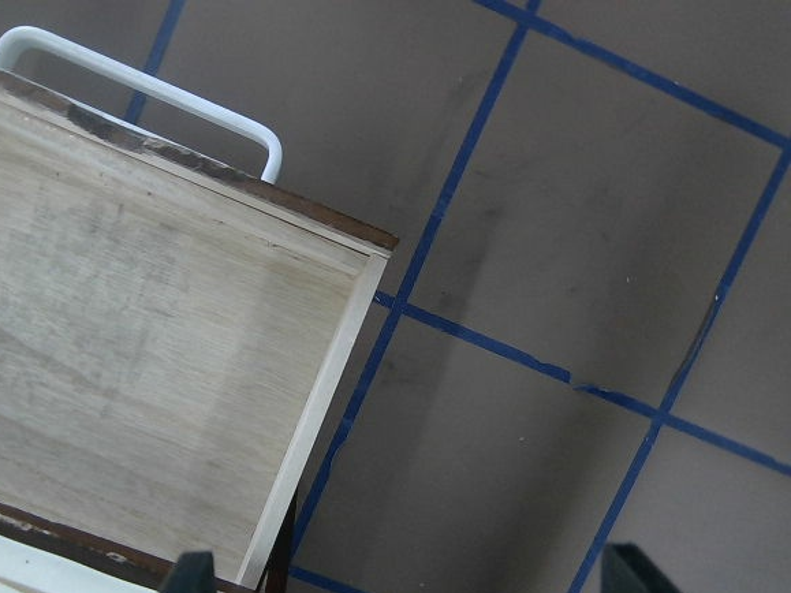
Tell me the horizontal and vertical moves to align the end effector with the white bar handle.
=> Go 0.194 metres to the left and 0.199 metres up.
The white bar handle: still ahead of the fingertips after they advance 0.1 metres in the direction they face?
=> yes
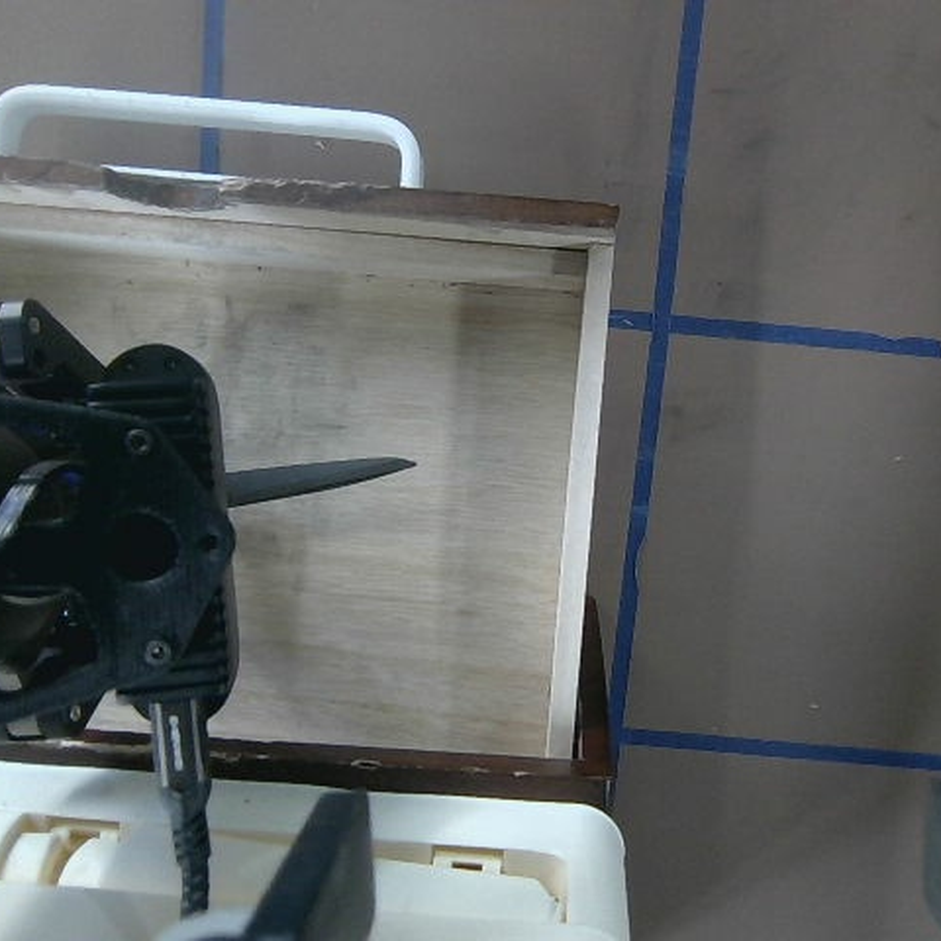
Tell me the horizontal and vertical moves to align the end effector with the white bar handle.
=> Go 0.222 metres to the left and 0.181 metres up.
The white bar handle: still ahead of the fingertips after they advance 0.38 metres in the direction they face?
=> no
